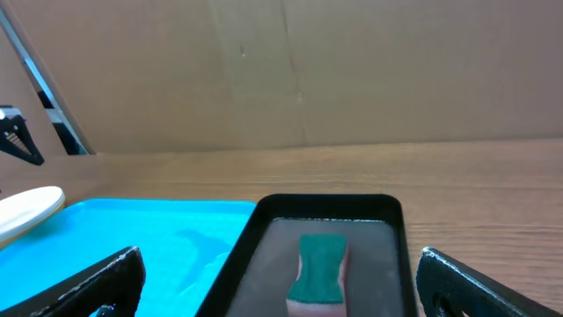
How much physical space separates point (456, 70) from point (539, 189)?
0.229 m

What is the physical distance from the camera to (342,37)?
52.0 centimetres

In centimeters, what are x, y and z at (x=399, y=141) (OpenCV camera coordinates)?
(24.9, -3.3, 58.7)

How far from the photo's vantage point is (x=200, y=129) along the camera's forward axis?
728mm

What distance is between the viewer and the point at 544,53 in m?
0.445

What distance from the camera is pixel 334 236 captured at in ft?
1.069

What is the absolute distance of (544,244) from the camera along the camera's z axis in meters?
0.301

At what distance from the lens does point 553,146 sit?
46.8 cm

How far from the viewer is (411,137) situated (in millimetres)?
576

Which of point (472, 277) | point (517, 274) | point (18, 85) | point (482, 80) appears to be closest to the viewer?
point (472, 277)

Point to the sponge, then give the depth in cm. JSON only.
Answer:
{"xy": [318, 265], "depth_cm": 29.1}

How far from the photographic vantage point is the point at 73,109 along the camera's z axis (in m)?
0.878

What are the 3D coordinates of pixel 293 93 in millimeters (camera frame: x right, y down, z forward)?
(30, -134, 601)

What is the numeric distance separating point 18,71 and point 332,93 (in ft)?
3.217

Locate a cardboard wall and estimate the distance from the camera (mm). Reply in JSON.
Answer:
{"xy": [352, 70], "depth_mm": 545}

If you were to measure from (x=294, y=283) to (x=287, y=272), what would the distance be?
0.051 metres

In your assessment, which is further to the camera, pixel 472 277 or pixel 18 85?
pixel 18 85

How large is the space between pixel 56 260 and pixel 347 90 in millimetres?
566

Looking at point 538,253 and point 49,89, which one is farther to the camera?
point 49,89
